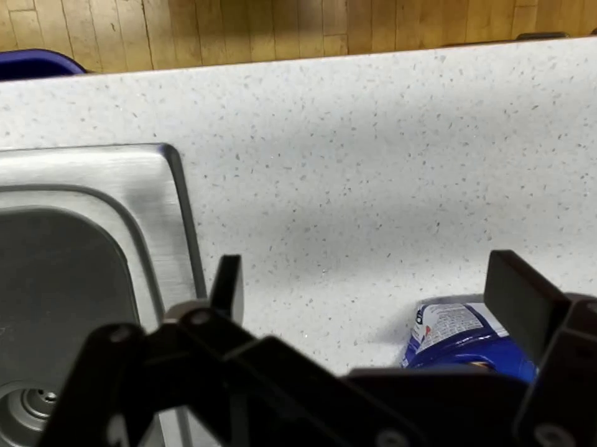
Is point (596, 354) more remote from the camera than the speckled white counter at (344, 205)? Reply YES or NO. NO
What's the depth of point (86, 85) in this frame in centimetres? Roughly 26.0 cm
what is distance of the blue packet at (465, 339) to the camera
[centimetres] Roughly 28.9 cm
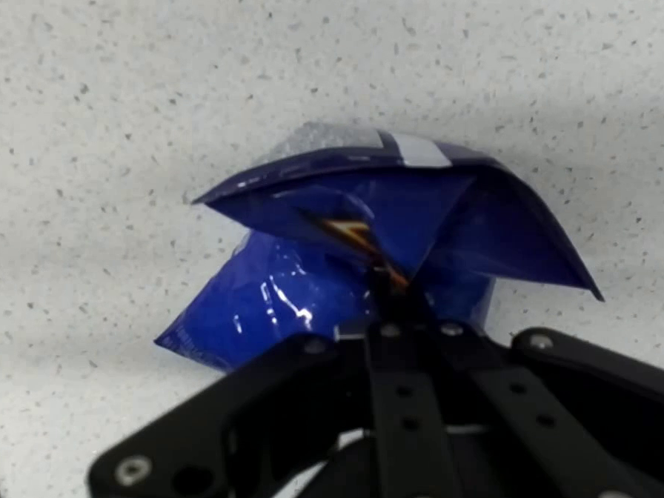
Is the packet at (287, 306) more remote from the camera than point (534, 61)? Reply YES or NO. NO
What's the depth of point (148, 14) in this frame in centimetres? Roughly 17.9 cm
what is distance of point (545, 249) to the camera
[centimetres] Roughly 15.9 cm
